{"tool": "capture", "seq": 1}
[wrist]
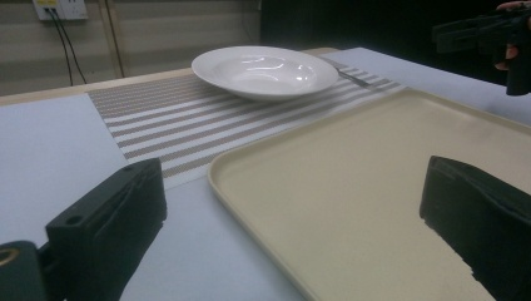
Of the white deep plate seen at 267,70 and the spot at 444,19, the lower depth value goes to the white deep plate seen at 267,70.
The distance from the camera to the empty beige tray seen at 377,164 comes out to 271 mm.
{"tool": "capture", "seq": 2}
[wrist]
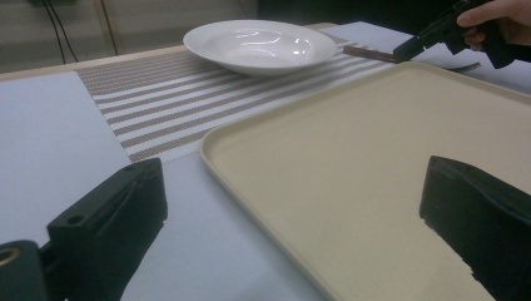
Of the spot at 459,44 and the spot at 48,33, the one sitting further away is the spot at 48,33.
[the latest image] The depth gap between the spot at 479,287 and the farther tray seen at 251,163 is 72 mm.
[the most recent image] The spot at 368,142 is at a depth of 255 mm.
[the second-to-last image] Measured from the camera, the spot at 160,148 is 273 mm away.
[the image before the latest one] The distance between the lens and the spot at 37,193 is 213 mm.
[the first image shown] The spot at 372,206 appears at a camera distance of 222 mm.
